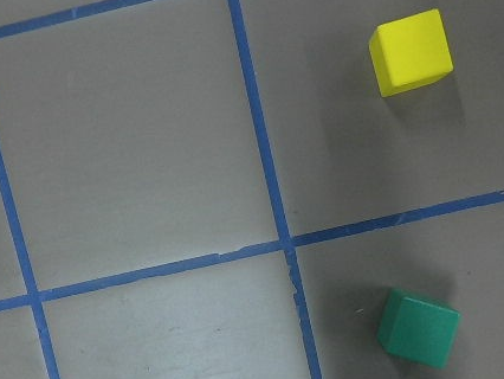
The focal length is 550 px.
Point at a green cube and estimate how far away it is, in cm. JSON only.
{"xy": [419, 325], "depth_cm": 45.3}
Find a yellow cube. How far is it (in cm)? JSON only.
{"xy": [408, 46], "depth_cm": 42.9}
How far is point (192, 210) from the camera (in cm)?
49.5
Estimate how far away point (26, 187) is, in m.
0.498
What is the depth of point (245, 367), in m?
0.506
